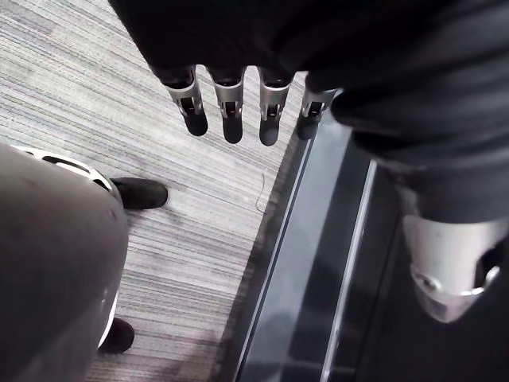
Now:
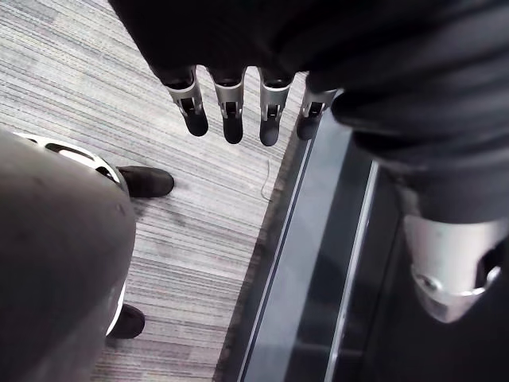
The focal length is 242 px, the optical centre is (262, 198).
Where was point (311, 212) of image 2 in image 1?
[305, 226]
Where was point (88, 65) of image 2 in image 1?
[85, 77]
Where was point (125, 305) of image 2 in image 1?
[115, 318]
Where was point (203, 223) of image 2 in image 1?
[196, 235]
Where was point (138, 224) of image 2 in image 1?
[131, 237]
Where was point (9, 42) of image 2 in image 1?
[6, 53]
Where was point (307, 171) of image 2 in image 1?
[301, 185]
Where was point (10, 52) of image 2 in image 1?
[7, 63]
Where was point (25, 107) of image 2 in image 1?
[20, 117]
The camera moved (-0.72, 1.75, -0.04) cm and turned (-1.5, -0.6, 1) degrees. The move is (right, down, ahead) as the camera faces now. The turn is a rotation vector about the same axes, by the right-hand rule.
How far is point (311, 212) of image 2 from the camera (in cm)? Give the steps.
Same point in image 1: (305, 226)
Lens distortion: small
Corrected for the turn = (305, 226) rotated by (1.5, 0.6, -1) degrees = (308, 219)
Parallax in y = 219 - 212 = 7 px, too small to triangulate
Estimated depth ≈ 57.6 cm
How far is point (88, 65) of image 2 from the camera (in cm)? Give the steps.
Same point in image 1: (85, 77)
Lens distortion: small
Corrected for the turn = (85, 77) rotated by (1.5, 0.6, -1) degrees = (84, 73)
Parallax in y = 73 - 65 = 8 px, too small to triangulate
Estimated depth ≈ 50.1 cm
